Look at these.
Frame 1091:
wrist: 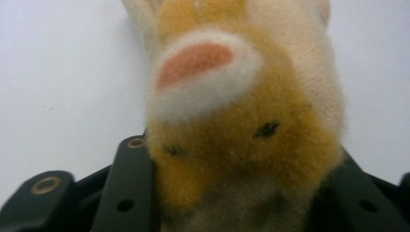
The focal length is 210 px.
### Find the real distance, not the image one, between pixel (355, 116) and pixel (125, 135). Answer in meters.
0.125

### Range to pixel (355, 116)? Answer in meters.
0.114

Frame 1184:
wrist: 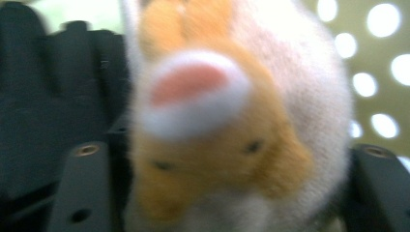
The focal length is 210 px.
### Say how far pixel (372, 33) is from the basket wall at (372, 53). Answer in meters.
0.006

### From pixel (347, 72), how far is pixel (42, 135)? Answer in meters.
0.123

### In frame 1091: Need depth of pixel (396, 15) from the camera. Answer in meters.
0.130

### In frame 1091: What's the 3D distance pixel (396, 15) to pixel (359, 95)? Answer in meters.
0.061

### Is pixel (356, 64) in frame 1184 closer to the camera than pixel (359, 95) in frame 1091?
yes

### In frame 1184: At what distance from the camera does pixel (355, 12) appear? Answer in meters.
0.064

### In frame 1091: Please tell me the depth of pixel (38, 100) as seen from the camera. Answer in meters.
0.118

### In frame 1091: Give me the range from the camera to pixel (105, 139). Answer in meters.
0.112

